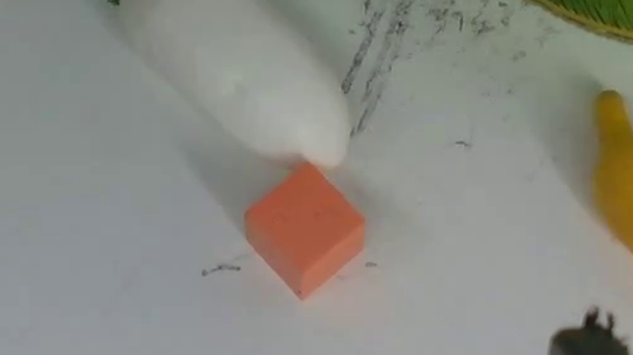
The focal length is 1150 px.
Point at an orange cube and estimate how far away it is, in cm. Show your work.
Position in the image: (306, 223)
Edge pixels: (271, 191), (339, 268)
Span in the image = sqrt((339 - 271)**2 + (268 - 191)**2) = 103 px
Actual span ~ 4.2 cm
Depth = focal length * actual span / span in the image = 1150 * 4.2 / 103 = 46.9 cm
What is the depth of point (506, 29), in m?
0.54
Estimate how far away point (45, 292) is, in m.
0.49
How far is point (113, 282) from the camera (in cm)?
48.9
